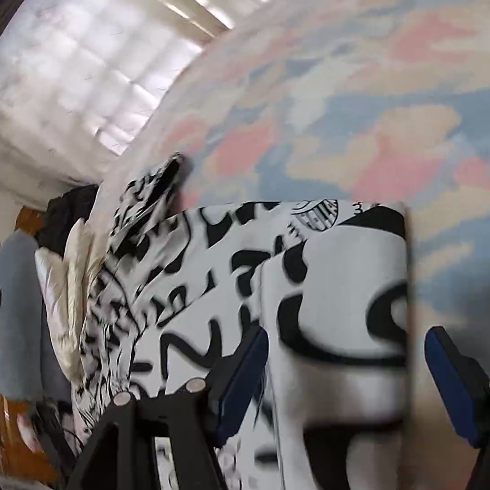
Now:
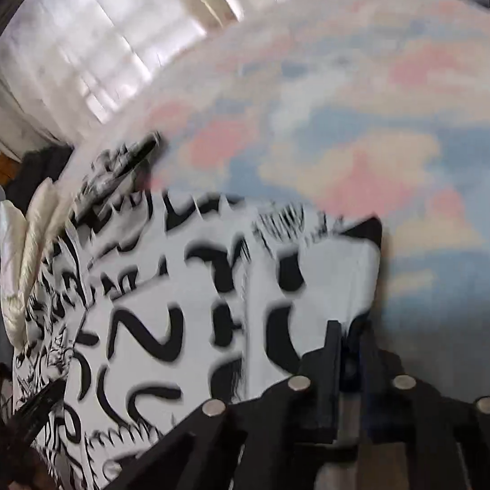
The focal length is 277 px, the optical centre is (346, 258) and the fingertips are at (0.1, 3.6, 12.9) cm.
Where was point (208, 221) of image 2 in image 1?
[247, 230]
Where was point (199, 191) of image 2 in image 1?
[233, 201]
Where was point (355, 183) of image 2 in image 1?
[383, 166]
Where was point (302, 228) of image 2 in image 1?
[337, 218]
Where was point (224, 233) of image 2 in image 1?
[265, 238]
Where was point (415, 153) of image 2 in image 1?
[434, 127]
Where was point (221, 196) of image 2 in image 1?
[256, 203]
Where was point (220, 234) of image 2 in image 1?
[262, 240]
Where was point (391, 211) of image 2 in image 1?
[421, 187]
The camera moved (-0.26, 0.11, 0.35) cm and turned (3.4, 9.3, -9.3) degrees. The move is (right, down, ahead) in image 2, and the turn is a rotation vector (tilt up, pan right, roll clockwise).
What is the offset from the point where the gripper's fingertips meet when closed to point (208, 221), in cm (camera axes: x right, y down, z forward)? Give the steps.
In image 1: (247, 230)
Lens distortion: too large to triangulate
Depth ≈ 18.9 cm
Right of the camera ≈ -10.4 cm
Down from the camera ≈ -2.8 cm
From the fingertips = (right, down, depth) - fingertips = (-10.4, -2.8, 18.9) - (0.1, 3.6, 12.9) = (-10.5, -6.4, 6.0) cm
If I closed now, would that point be between the fingertips? no
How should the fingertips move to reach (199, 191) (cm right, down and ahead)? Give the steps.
In image 1: (233, 201)
Lens distortion: too large to triangulate
Depth ≈ 22.3 cm
Right of the camera ≈ -13.5 cm
Down from the camera ≈ -6.2 cm
From the fingertips = (right, down, depth) - fingertips = (-13.5, -6.2, 22.3) - (0.1, 3.6, 12.9) = (-13.6, -9.8, 9.4) cm
If I closed now, would that point be between the fingertips? no
